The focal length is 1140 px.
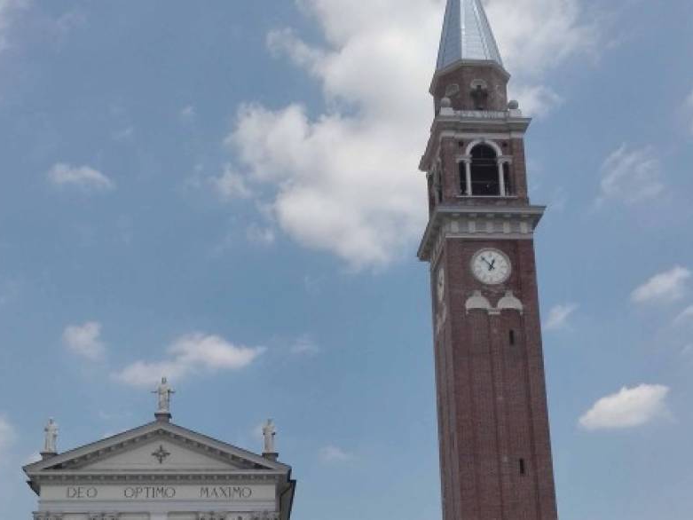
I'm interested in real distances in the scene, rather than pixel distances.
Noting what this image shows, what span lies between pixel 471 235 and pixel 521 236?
7.66 ft

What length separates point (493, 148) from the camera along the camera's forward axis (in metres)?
55.9

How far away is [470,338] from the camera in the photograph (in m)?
51.8

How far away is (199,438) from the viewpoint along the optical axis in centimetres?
4708

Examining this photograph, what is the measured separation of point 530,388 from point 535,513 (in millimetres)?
5555

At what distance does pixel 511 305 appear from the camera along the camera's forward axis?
52.6m

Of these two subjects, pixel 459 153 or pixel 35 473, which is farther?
pixel 459 153

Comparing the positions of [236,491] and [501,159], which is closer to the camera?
[236,491]

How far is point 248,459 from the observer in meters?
47.3

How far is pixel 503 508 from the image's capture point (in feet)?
161

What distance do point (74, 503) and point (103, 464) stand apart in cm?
194

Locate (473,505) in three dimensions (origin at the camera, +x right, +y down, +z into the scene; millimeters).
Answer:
(5446, 10536, 48975)

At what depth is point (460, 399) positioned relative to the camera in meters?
50.7

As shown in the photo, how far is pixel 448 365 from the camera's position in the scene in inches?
2082

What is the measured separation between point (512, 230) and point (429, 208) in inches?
271

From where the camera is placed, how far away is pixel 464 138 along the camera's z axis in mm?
55833

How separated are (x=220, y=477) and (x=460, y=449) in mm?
10670

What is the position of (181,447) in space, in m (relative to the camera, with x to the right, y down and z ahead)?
(-6.89, 7.84, 47.28)

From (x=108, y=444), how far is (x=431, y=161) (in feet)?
74.4

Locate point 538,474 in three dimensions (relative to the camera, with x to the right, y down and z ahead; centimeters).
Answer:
(833, 931, 4966)
